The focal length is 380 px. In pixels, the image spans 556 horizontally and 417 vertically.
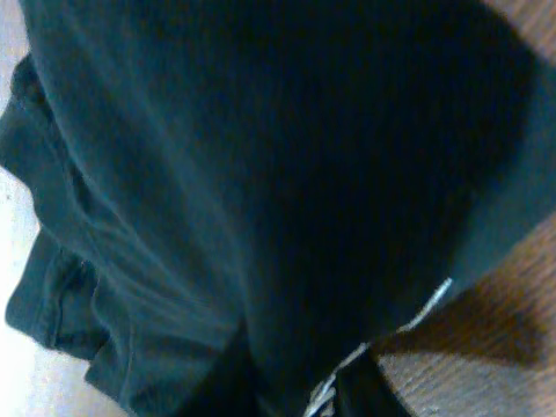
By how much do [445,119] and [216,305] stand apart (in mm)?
60

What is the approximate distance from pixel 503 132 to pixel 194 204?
5.9cm

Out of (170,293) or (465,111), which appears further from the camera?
(170,293)

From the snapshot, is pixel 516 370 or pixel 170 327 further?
pixel 170 327

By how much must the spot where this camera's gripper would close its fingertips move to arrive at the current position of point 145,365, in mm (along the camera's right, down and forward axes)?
(-42, 14, 21)

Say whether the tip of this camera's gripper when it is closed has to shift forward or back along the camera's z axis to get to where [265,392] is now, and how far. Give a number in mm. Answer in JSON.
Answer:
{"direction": "back", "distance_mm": 19}

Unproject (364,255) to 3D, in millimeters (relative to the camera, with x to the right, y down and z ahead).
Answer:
(16, 9, 69)

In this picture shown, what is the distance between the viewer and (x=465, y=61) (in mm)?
60

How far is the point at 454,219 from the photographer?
67mm

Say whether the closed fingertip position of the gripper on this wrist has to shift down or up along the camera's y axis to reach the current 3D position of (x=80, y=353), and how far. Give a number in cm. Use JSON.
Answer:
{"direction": "down", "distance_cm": 2.0}

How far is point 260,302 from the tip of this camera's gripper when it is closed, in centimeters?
2.8

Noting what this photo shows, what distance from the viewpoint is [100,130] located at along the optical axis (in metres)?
0.087

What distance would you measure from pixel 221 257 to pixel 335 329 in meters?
0.027

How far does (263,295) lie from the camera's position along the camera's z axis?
0.072 m

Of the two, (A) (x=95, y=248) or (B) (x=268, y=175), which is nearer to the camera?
(B) (x=268, y=175)

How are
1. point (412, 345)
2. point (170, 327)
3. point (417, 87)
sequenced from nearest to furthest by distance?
point (417, 87) → point (412, 345) → point (170, 327)

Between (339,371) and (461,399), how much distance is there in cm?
3.2

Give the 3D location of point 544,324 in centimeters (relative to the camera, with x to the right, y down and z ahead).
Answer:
(4.8, 2.1, 6.7)

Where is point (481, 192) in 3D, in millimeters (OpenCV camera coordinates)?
(35, -3, 65)

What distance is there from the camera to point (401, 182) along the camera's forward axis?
6.5cm

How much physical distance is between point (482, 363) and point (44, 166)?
0.397ft

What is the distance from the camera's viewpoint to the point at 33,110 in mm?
102

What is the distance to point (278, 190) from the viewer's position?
6.7 centimetres

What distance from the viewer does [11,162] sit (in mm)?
109

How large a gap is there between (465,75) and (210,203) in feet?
0.166

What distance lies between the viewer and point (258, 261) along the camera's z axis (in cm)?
7.1

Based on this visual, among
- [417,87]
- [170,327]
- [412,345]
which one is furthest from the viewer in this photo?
[170,327]
